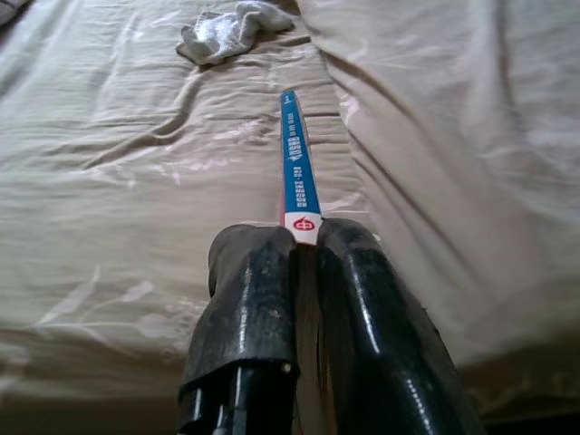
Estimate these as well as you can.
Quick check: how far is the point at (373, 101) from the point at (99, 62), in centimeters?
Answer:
About 49.8 cm
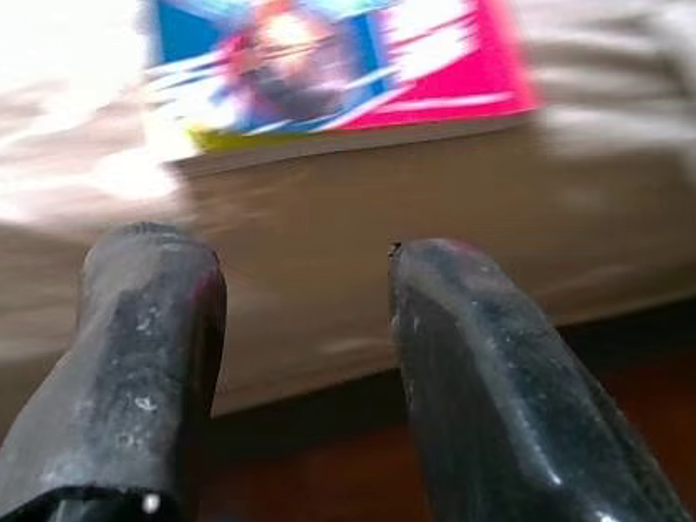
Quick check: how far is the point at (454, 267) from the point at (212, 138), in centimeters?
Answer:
About 18.1 cm
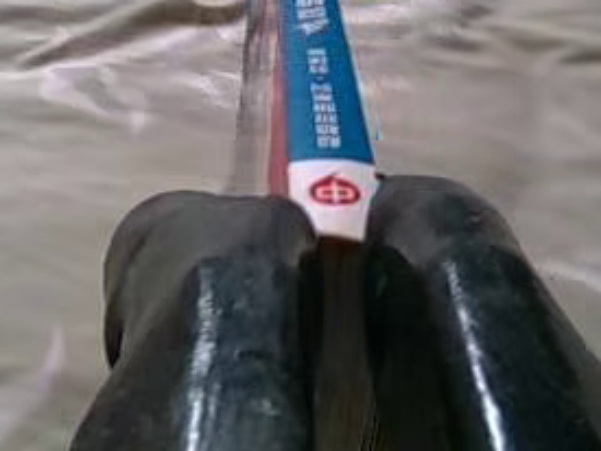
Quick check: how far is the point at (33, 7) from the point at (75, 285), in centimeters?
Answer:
About 18.4 cm
